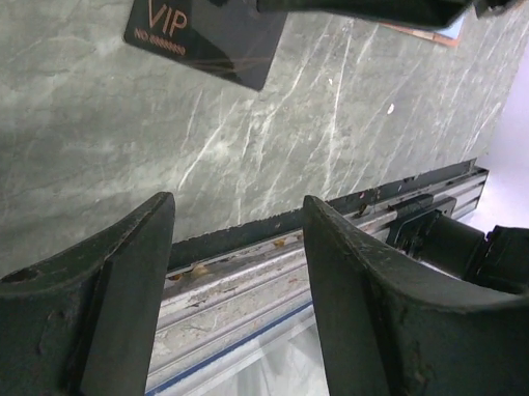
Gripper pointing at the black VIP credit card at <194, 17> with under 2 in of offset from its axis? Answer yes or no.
Yes
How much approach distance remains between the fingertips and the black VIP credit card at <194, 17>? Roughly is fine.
7 cm
